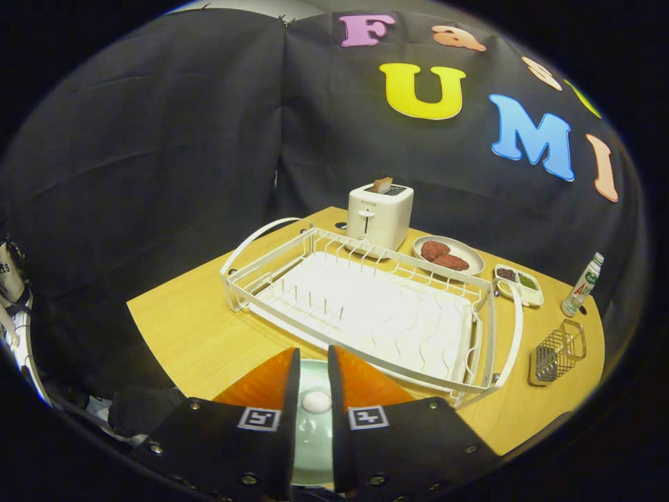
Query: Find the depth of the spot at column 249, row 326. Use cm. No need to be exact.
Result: Roughly 31 cm.
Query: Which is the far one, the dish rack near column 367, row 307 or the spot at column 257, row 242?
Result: It would be the spot at column 257, row 242.
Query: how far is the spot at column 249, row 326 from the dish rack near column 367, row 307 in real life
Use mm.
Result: About 196 mm, straight-line.
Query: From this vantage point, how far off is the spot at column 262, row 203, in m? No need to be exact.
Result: Approximately 0.99 m.
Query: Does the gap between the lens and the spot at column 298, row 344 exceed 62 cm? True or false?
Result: False
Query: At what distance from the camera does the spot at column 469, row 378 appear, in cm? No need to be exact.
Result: 22 cm from the camera.
